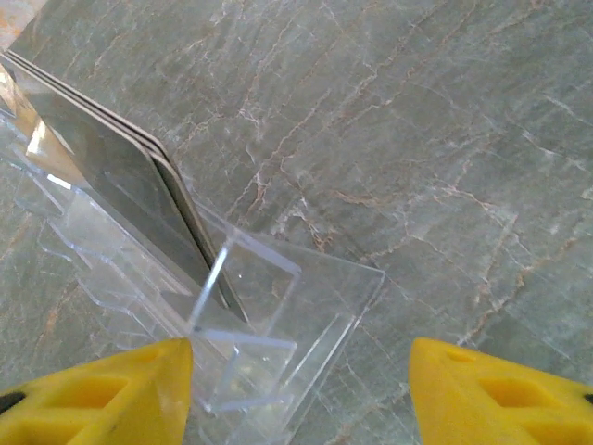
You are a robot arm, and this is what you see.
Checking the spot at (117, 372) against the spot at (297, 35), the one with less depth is the spot at (117, 372).
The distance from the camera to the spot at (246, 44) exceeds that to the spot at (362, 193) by 5.7 centimetres.
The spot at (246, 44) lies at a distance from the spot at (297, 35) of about 3.7 centimetres.
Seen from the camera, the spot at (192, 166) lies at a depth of 21.9 centimetres.
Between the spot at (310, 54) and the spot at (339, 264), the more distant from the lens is the spot at (310, 54).
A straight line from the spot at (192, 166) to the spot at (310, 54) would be 9.4 centimetres long.
